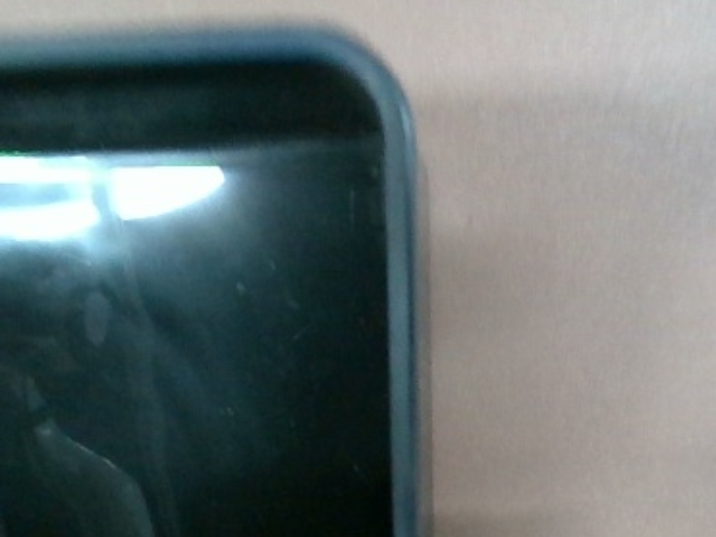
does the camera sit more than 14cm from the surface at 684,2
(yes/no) yes
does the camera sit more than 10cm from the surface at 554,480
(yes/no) yes
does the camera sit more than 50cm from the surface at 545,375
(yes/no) no
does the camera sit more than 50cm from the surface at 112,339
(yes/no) no
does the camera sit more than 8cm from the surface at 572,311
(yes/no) yes
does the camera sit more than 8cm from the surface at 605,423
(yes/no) yes
